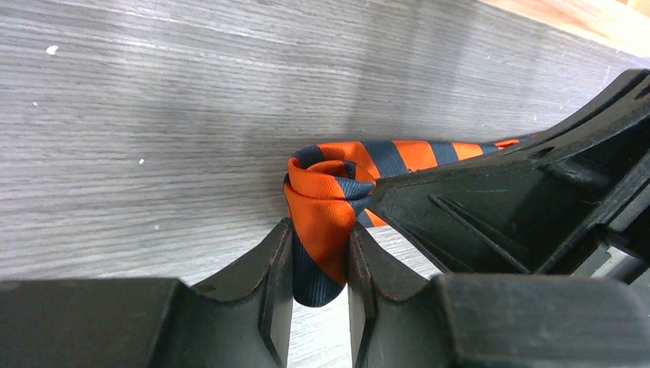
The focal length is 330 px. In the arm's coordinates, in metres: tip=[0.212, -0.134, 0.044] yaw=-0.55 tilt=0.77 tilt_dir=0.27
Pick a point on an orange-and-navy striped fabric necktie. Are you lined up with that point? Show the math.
Orange-and-navy striped fabric necktie: pixel (319, 207)
Going straight down, the gripper lands at: (285, 202)
Error right in the image ~ -0.014 m (as if seen from straight overhead; perspective puts the point's pixel right of the landing spot)
Error up in the image ~ 0.021 m
Image right, in the arm's axes = (cos(yaw), sin(yaw)) = (cos(-0.55), sin(-0.55)) = (0.853, -0.523)
Image up, in the arm's axes = (-sin(yaw), cos(yaw)) = (0.523, 0.853)
Move = error right * image right + error up * image up = -0.014 * (0.853, -0.523) + 0.021 * (0.523, 0.853) = (-0.001, 0.025) m
Goal = tip + move = (0.212, -0.134) + (-0.001, 0.025) = (0.211, -0.109) m
Distance to move = sqrt((-0.001)**2 + 0.025**2) = 0.025 m
Lined up (within 0.02 m)? 0.025 >= 0.02, so no
